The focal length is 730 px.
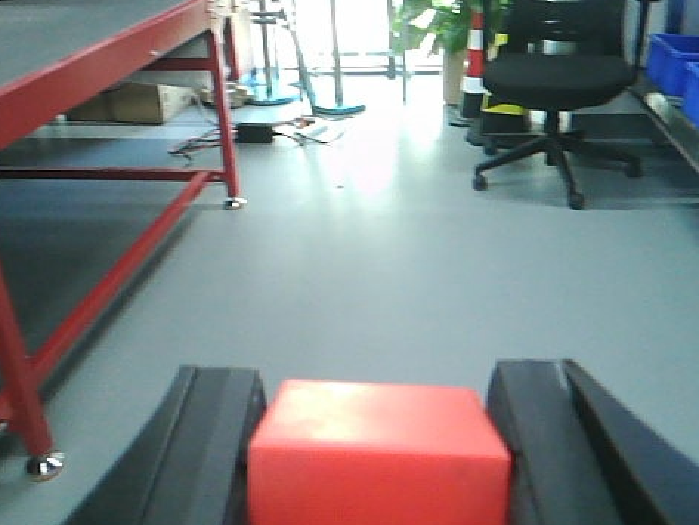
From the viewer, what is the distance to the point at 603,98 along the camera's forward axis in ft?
7.517

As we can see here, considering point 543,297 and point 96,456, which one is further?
point 543,297

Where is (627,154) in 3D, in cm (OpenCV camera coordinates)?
(101.4, -39.5, 263.3)

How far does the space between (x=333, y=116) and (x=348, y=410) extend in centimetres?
355.2

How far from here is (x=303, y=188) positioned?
2.785 m

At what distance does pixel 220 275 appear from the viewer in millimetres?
2241

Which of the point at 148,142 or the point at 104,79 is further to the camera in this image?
the point at 148,142

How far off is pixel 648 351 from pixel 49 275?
1725 mm

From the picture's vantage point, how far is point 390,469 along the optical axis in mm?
89

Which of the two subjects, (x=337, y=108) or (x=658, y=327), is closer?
(x=658, y=327)

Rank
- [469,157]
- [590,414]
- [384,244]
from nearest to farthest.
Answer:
[590,414] < [384,244] < [469,157]

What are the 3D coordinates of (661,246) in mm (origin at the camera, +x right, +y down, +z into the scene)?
(952, -51, 2222)

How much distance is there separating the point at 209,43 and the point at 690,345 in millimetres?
1685

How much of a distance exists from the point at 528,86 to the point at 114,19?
126.5cm

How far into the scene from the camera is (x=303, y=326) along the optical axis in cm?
197.1

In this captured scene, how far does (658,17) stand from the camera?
8.984 feet

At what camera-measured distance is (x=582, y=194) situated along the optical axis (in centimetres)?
257.9

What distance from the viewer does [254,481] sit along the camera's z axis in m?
0.091

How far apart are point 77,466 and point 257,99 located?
256.2cm

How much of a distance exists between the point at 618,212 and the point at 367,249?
862 mm

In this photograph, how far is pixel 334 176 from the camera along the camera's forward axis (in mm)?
2863

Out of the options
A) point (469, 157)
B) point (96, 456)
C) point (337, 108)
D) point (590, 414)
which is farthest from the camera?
point (337, 108)

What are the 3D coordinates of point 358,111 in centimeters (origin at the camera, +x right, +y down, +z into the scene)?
(4.3, -74.8, 356.4)
